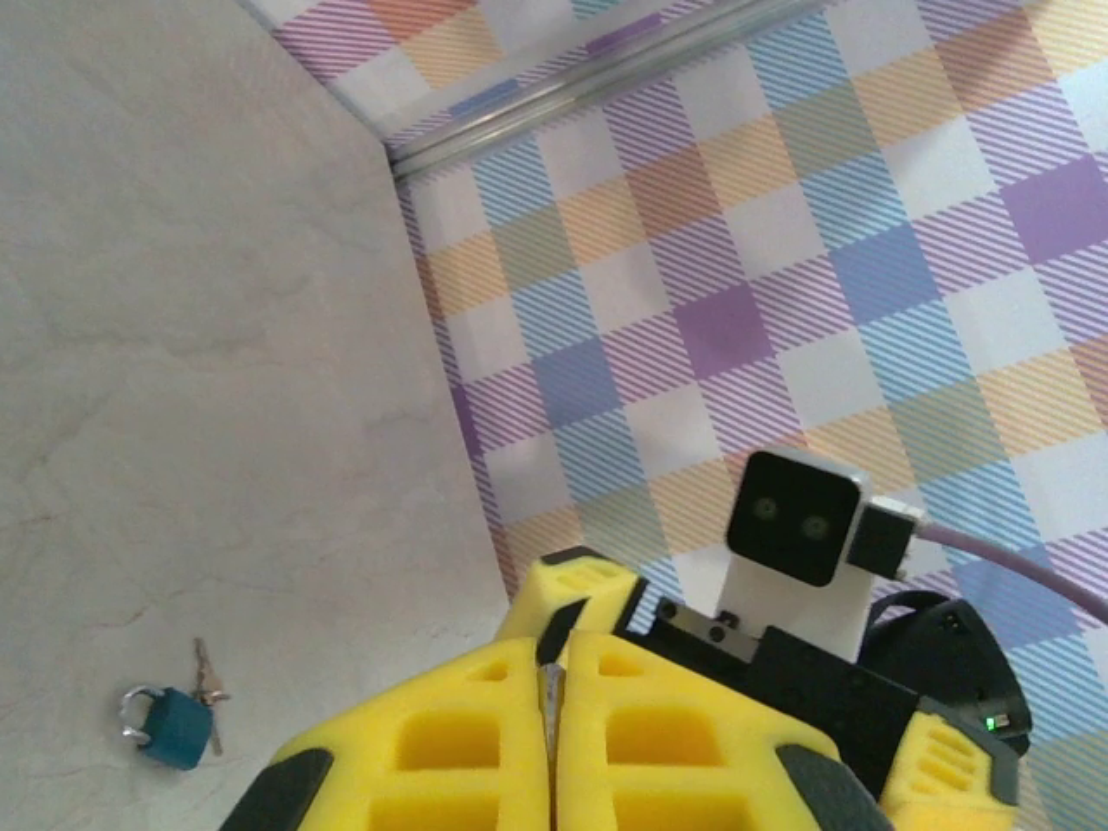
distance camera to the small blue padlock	26.6 cm
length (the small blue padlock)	3.7 cm
